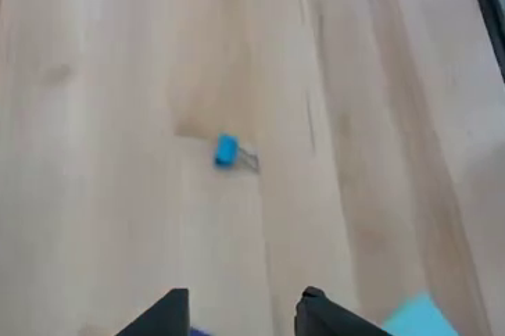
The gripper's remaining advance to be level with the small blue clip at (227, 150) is 5.4 inches.
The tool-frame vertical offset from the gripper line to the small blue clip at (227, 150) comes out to 0.5 inches up.
